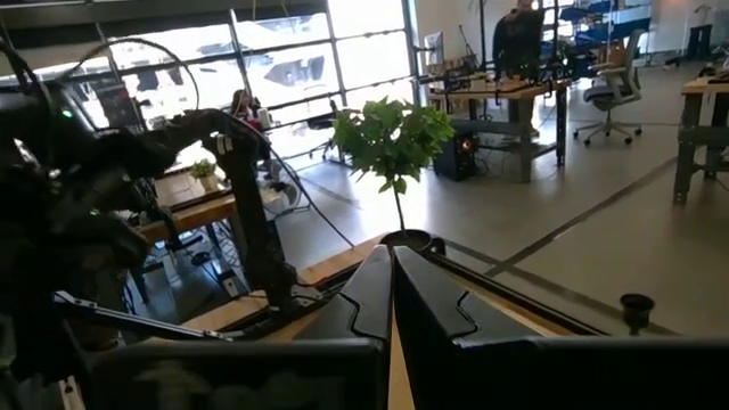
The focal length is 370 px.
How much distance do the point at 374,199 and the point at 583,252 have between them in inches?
78.24

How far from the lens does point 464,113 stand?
4.048 meters

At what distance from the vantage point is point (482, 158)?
3.897 m

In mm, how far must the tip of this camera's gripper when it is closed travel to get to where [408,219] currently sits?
3136

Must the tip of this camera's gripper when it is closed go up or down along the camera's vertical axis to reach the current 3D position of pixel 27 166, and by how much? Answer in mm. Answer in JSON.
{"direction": "up", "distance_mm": 49}

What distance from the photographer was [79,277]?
337 millimetres

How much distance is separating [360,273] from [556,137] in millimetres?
4348

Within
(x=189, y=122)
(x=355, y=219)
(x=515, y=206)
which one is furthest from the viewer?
(x=355, y=219)

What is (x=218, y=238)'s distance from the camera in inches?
106.71

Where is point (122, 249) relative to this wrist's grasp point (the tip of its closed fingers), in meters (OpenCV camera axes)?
(-0.229, 0.024, 0.226)

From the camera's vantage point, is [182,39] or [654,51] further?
[654,51]

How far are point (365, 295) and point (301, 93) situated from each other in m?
5.107

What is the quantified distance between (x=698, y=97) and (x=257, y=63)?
4.269 m

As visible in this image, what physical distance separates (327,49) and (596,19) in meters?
3.298

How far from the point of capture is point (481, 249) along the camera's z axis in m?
2.550

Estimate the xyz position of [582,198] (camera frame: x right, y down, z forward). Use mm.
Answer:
(1773, -36, 2972)

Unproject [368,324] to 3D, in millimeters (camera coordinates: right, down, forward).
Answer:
(1, 21, 63)

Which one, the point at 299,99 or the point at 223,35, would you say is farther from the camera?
the point at 299,99

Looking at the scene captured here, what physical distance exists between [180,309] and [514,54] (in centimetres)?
358.0

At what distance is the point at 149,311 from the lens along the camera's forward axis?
7.205ft

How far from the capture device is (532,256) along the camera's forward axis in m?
2.370

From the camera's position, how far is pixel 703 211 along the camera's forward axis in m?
2.465

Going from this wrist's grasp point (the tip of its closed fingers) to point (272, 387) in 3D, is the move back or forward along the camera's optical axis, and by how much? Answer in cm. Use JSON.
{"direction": "back", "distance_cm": 7.5}

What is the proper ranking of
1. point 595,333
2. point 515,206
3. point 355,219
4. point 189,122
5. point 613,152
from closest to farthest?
point 189,122 < point 595,333 < point 515,206 < point 355,219 < point 613,152

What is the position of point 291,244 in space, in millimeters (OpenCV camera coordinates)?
(-610, 352, 3195)

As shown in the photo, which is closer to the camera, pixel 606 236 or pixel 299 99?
pixel 606 236

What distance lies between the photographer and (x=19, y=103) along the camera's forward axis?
1.072 feet
